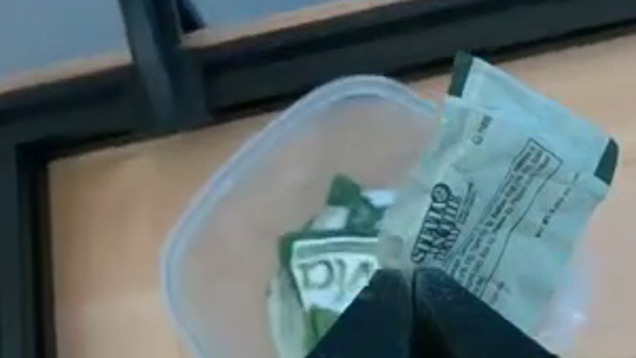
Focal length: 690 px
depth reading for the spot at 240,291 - 215 mm
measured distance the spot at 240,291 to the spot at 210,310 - 11 mm
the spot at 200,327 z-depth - 214 mm
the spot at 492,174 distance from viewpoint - 135 mm
